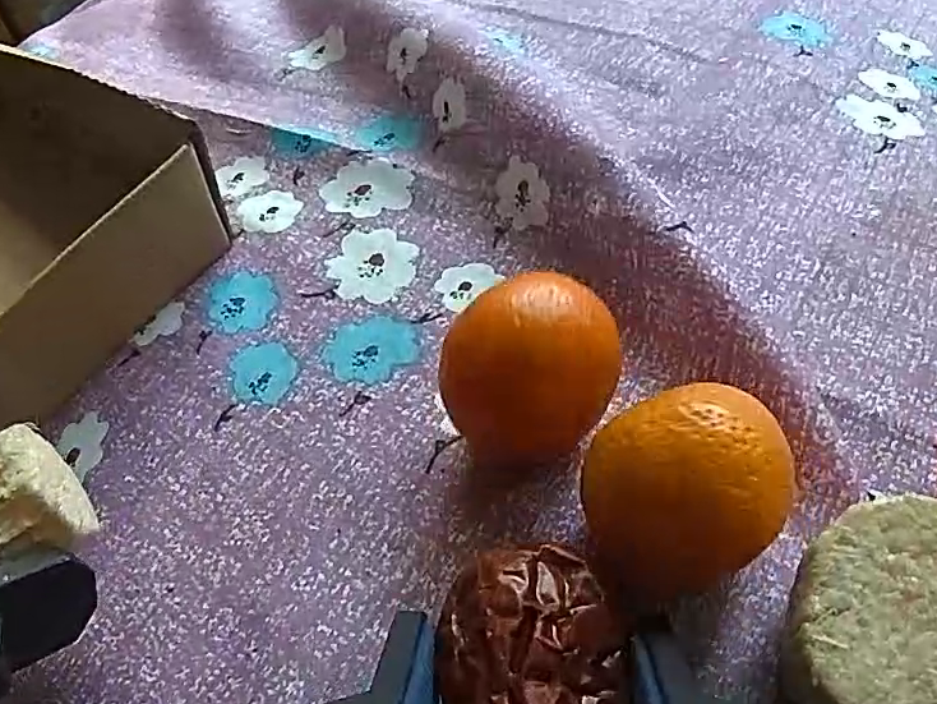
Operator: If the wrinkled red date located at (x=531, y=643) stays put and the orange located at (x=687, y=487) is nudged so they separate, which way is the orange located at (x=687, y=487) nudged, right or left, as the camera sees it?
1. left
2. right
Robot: 2
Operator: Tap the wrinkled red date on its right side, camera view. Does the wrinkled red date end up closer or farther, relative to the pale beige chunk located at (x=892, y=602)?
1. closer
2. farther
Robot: 2
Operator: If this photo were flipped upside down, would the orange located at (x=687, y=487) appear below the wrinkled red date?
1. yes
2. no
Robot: 1
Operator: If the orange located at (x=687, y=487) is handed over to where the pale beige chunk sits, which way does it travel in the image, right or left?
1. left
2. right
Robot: 2
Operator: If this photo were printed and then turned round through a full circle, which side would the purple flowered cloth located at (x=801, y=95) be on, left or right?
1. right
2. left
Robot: 1
